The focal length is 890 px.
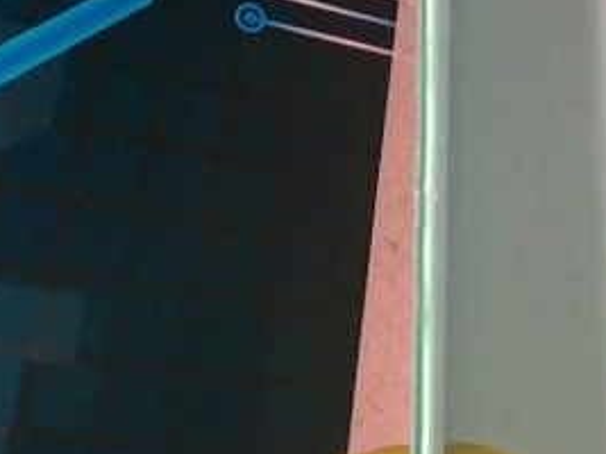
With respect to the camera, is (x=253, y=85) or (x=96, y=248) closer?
(x=96, y=248)

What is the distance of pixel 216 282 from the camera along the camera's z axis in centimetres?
46.7

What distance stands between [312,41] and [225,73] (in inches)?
2.14

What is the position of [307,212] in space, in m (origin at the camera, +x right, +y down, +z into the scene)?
(0.003, -0.008, 0.486)

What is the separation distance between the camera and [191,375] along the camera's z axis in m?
0.456

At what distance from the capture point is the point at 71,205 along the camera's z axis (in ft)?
1.489

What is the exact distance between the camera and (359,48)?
510 millimetres

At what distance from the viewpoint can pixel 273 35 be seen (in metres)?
0.497

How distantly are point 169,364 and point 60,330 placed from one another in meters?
0.054

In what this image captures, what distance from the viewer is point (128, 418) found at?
17.53 inches

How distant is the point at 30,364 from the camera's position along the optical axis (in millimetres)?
438

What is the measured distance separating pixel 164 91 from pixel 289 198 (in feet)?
0.284

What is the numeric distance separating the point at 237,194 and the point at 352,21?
0.125 metres

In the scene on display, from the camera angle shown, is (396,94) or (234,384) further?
(396,94)

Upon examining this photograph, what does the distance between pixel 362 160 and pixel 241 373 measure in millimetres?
134

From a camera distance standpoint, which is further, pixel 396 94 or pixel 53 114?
pixel 396 94

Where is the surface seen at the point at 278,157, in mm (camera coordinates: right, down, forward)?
(-13, -38, 487)

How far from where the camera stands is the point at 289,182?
19.12 inches

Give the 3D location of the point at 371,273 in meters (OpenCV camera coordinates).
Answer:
(0.038, 0.025, 0.482)

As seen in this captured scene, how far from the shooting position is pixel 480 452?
87 millimetres

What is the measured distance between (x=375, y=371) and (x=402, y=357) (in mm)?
32
